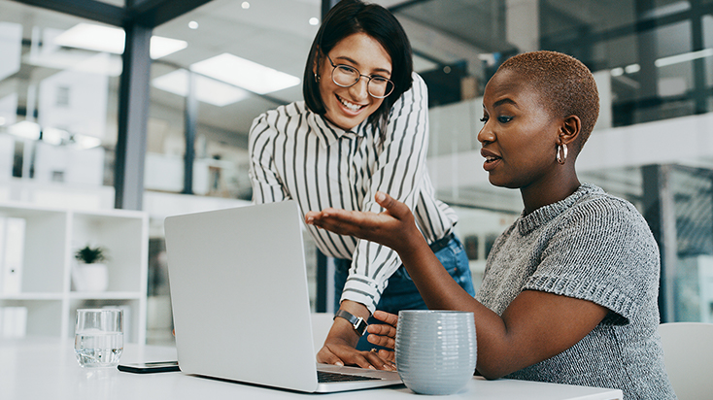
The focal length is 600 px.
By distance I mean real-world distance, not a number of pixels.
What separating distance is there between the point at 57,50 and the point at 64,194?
0.86 metres

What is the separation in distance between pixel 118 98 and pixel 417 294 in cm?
285

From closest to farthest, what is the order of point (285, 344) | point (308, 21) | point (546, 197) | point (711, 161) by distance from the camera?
point (285, 344)
point (546, 197)
point (711, 161)
point (308, 21)

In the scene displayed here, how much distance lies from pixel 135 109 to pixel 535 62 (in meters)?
3.15

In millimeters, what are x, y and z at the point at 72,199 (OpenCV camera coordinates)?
(-1648, -3, 3463)

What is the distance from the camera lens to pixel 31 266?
3.11m

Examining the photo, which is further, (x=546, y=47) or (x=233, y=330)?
(x=546, y=47)

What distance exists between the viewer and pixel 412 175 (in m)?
1.53

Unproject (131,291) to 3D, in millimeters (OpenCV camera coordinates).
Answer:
(-1233, 503, 3275)

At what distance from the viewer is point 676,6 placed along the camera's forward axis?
1940mm

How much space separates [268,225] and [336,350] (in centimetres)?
45

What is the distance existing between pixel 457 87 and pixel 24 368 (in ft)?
6.08

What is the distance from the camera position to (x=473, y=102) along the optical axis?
2379 mm

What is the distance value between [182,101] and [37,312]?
1.43 meters

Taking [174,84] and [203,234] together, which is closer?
[203,234]

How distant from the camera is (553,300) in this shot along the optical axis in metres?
0.84

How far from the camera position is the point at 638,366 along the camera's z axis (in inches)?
35.4

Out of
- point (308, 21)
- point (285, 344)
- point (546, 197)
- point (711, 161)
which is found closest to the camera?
point (285, 344)

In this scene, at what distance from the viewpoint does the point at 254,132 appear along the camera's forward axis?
168cm

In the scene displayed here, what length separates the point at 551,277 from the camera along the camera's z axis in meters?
0.86

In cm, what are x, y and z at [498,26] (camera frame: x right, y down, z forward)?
(55, -68, 233)

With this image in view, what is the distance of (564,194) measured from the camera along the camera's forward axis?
3.52ft

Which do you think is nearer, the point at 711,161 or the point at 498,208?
the point at 711,161
